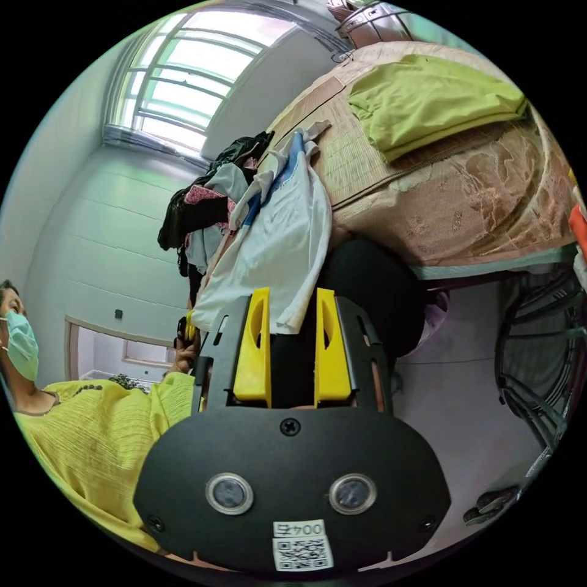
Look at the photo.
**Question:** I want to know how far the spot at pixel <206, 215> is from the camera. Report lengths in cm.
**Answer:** 89.0 cm.

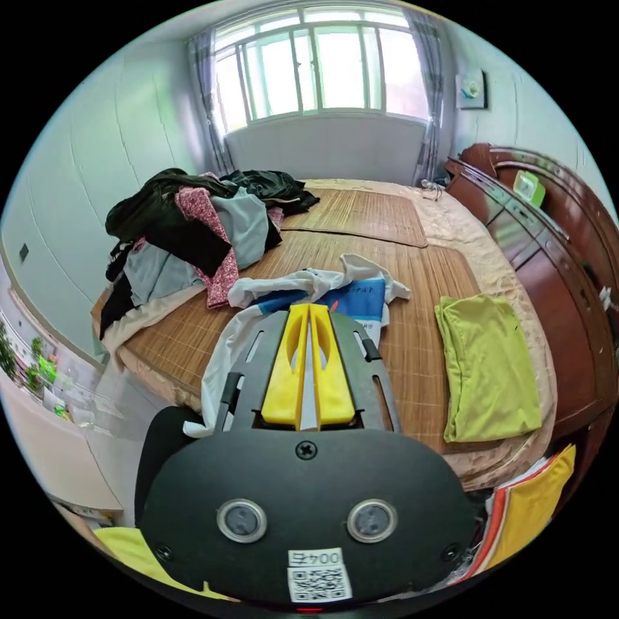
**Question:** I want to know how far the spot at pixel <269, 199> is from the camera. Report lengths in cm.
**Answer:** 81.3 cm.

